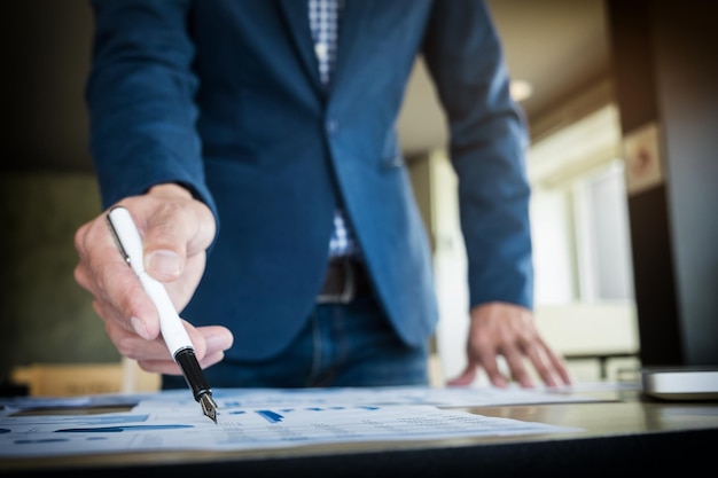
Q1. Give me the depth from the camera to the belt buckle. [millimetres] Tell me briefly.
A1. About 1197 millimeters from the camera.

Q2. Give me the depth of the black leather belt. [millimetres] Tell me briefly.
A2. About 1197 millimeters from the camera.

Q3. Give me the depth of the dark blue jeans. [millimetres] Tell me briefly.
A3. About 1178 millimeters from the camera.

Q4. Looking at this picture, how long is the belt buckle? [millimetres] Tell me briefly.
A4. I make the belt buckle about 48 millimeters.

